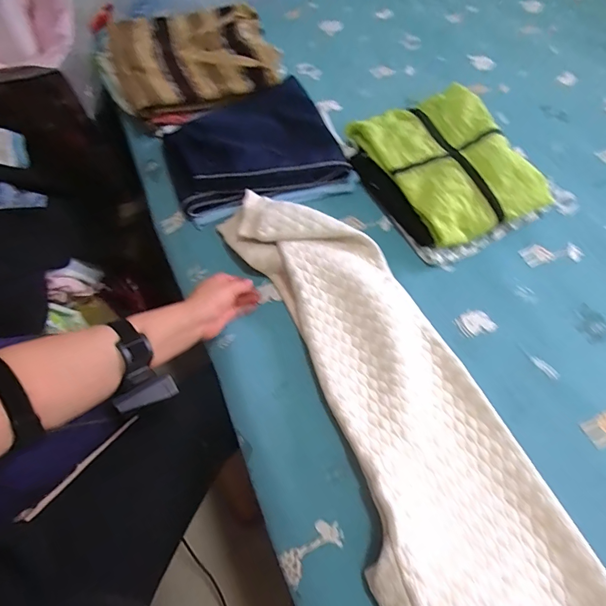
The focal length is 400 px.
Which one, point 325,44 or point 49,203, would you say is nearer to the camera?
point 49,203

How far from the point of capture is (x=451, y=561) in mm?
416

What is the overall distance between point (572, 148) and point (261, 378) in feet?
2.464

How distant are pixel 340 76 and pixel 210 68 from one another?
0.289m

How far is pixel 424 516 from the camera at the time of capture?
43.2cm

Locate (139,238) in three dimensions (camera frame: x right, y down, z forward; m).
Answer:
(-0.394, -0.155, 0.974)

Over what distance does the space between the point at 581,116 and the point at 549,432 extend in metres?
0.689

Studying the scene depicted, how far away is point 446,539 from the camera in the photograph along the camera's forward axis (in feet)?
1.398

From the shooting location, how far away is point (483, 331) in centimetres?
59.5

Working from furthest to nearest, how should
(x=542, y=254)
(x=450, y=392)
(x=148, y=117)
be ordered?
(x=148, y=117)
(x=542, y=254)
(x=450, y=392)

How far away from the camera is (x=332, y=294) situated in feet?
1.950

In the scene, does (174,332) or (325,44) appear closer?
(174,332)

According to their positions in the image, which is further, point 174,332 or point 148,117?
point 148,117

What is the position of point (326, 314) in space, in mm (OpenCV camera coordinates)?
(34, 17, 579)

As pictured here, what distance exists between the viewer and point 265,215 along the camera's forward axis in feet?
2.054

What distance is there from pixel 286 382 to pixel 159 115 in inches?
22.24

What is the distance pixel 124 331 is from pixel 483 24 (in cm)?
107.1

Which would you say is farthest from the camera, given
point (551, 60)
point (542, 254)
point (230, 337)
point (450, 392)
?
point (551, 60)

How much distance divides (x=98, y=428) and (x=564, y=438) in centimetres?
60.1

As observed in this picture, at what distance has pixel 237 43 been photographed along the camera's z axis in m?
0.787

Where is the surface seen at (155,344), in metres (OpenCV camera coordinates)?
(-0.171, 0.048, 0.469)

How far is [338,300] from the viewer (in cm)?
59.2

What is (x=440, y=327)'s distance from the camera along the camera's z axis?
23.55 inches
